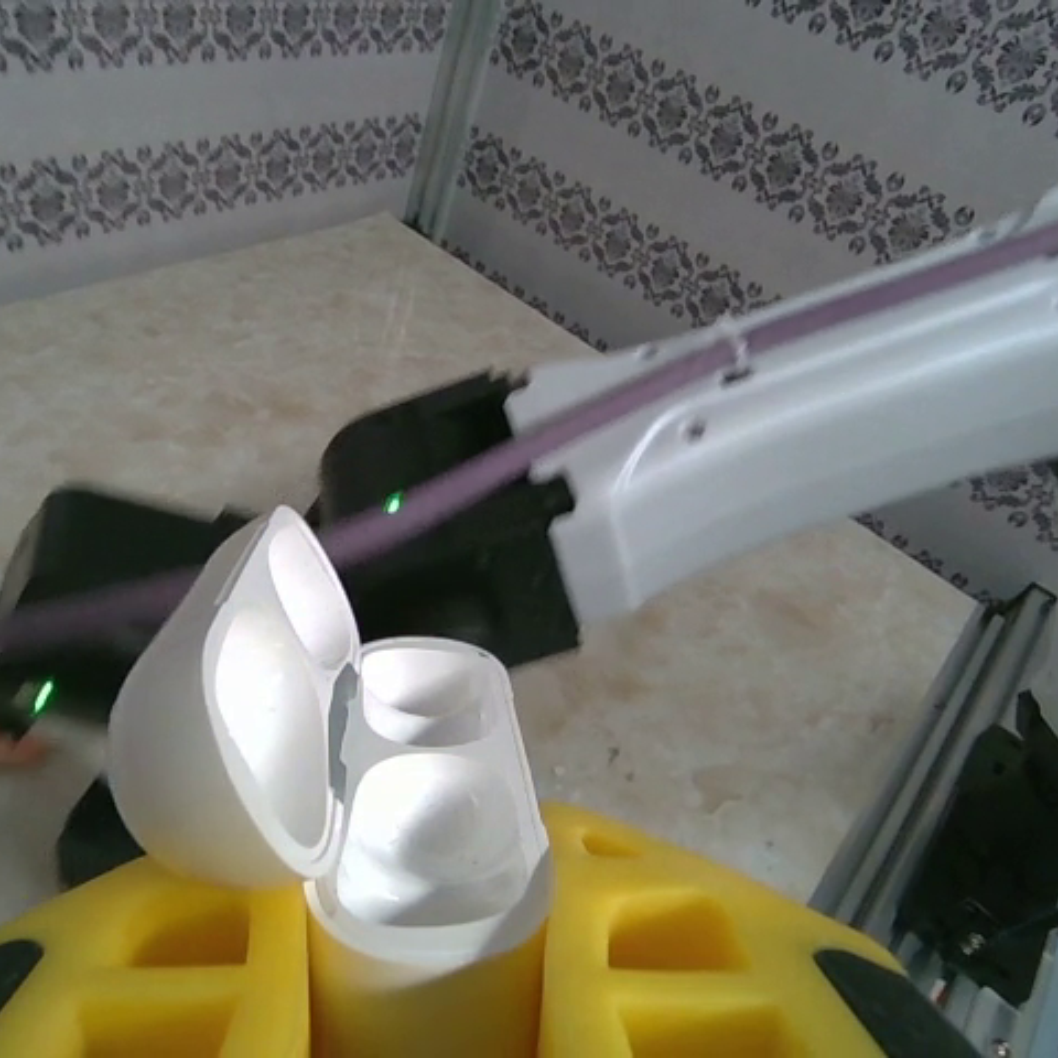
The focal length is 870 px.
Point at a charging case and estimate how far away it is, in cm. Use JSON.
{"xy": [285, 750], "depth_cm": 7.4}
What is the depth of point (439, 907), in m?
0.069
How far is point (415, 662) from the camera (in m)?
0.108
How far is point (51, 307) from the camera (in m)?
0.704
